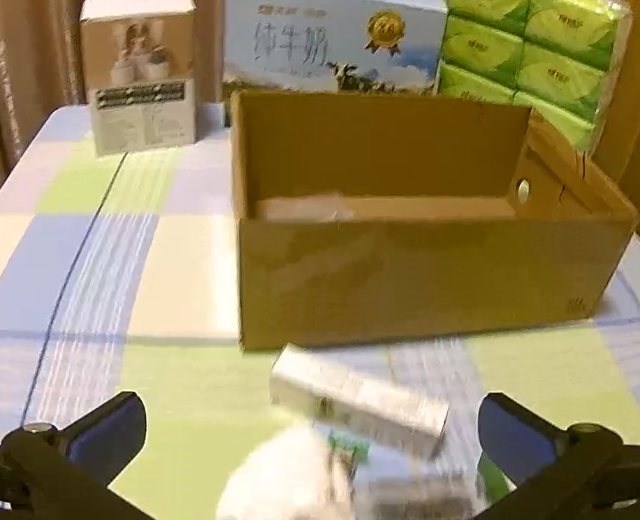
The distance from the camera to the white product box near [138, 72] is 0.56 meters.
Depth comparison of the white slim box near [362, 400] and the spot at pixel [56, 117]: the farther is the spot at pixel [56, 117].
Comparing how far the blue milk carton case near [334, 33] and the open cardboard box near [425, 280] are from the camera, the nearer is the open cardboard box.
